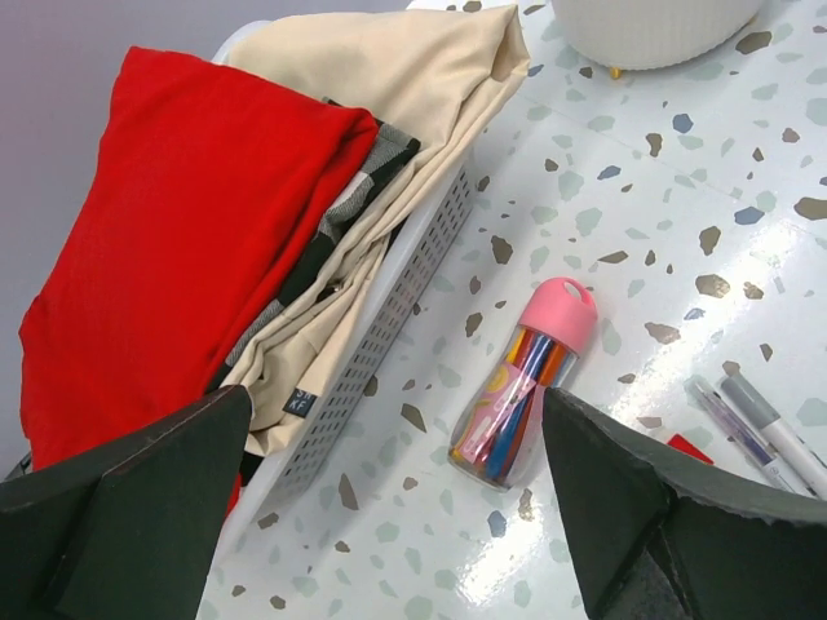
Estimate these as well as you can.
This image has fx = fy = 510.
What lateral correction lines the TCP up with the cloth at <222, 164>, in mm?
left: 99
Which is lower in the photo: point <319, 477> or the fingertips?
point <319, 477>
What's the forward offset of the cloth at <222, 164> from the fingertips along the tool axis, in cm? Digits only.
16.2
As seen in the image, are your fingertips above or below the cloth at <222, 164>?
below
